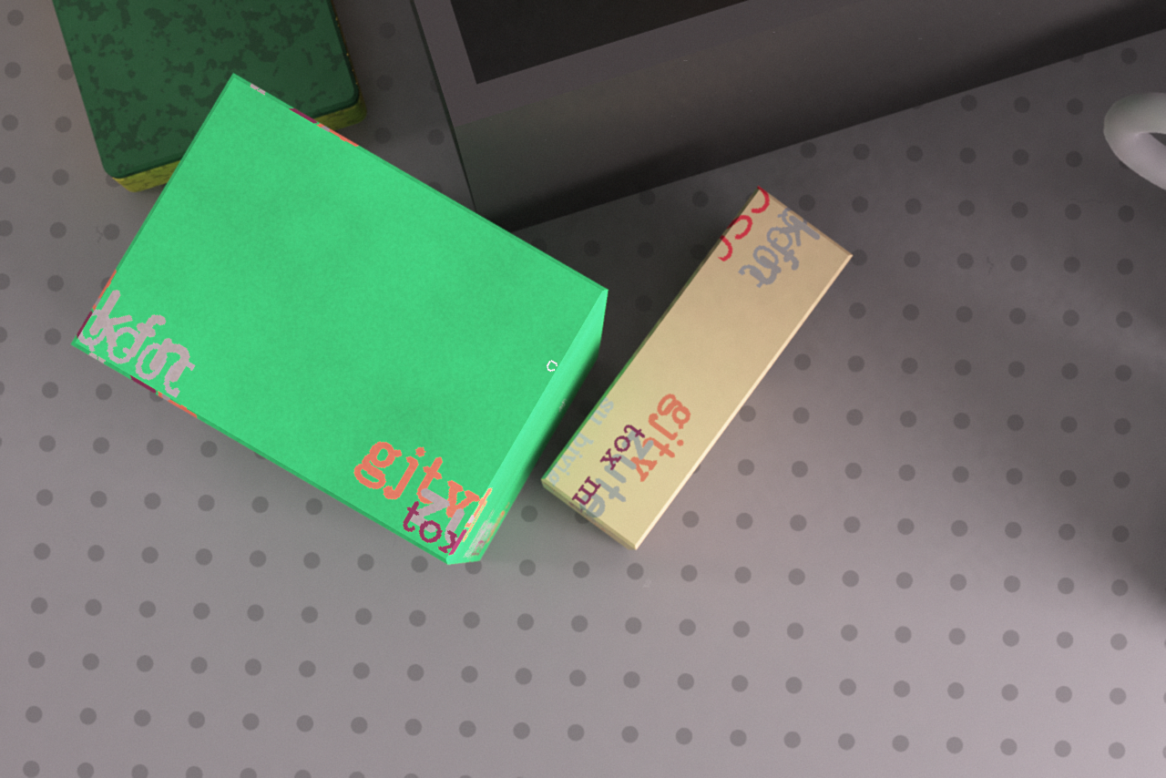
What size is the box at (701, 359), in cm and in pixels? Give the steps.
Real size ≈ 9.0 cm
Opposite edges: (585, 518), (805, 220)
Apparent size = √((805 − 585)² + (518 − 220)²) = 370 px
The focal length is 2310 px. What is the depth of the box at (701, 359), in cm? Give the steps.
Distance = focal length × real size / apparent size = 2310 × 9.0 / 370 = 56.2 cm
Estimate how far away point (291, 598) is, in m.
0.625
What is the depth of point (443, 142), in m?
0.634
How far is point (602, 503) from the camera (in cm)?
55.7
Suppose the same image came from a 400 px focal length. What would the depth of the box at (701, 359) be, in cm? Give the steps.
Distance = focal length × real size / apparent size = 400 × 9.0 / 370 = 9.7 cm
